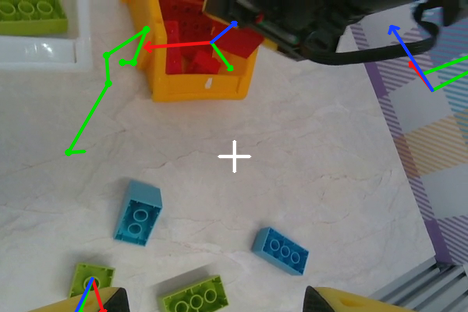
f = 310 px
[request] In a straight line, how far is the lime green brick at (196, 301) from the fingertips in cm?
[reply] About 22.0 centimetres straight-line.
